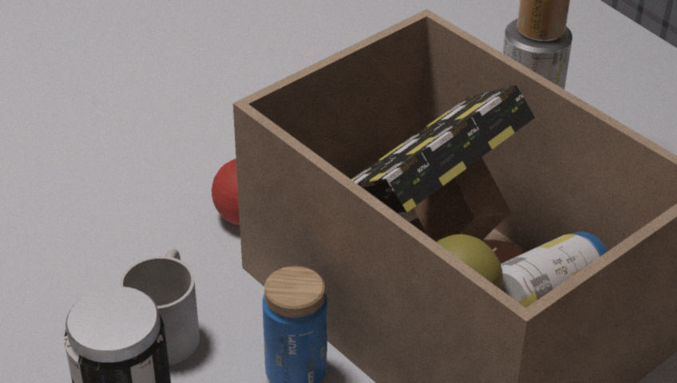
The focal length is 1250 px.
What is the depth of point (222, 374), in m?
1.233
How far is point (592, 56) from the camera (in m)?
1.660
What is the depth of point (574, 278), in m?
1.027
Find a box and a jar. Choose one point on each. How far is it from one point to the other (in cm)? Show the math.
Box: pixel (445, 148), depth ≈ 116.5 cm
Jar: pixel (294, 326), depth ≈ 115.0 cm
Difference across the image ≈ 21.6 cm
Depth difference = 116.5 - 115.0 = 1.5 cm
Straight-line distance = sqrt(difference across the image^2 + depth difference^2) = sqrt(21.6^2 + 1.5^2) = 21.7 cm
